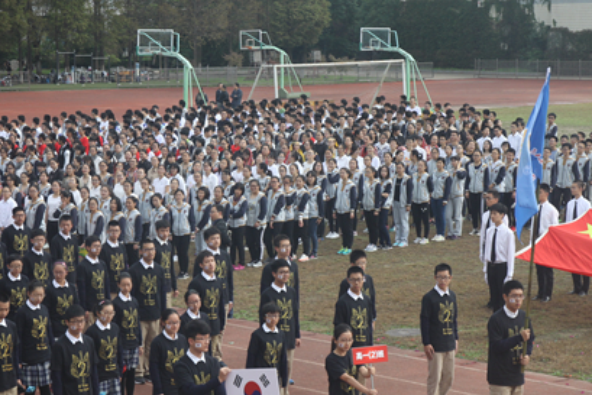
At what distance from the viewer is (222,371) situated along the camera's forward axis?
7.84 m

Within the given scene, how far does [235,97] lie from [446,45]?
4240 cm

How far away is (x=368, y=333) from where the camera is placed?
402 inches

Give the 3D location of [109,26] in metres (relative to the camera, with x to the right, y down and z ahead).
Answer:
(-12.93, -11.83, 64.69)

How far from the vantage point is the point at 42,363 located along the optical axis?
10120mm

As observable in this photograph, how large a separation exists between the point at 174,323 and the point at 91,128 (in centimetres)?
1765

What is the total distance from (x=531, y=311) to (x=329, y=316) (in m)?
3.25

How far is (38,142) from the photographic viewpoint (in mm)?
23960

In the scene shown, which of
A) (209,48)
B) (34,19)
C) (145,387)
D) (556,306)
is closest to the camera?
(145,387)

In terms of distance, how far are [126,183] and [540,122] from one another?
948cm

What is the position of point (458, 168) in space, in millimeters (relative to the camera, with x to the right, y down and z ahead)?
(3572, -637, 20434)

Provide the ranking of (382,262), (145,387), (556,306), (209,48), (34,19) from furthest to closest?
1. (209,48)
2. (34,19)
3. (382,262)
4. (556,306)
5. (145,387)

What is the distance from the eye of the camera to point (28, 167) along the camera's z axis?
19.5m

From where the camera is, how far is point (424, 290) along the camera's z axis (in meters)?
16.2

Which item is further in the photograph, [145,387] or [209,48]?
[209,48]

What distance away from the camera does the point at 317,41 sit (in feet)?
243

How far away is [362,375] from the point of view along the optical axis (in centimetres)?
855

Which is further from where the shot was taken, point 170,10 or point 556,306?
point 170,10

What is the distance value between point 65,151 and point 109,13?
1721 inches

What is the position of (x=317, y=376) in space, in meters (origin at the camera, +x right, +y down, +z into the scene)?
(0.29, 2.37, 12.21)

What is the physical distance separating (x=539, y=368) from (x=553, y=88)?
4678cm

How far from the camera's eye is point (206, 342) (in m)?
7.99
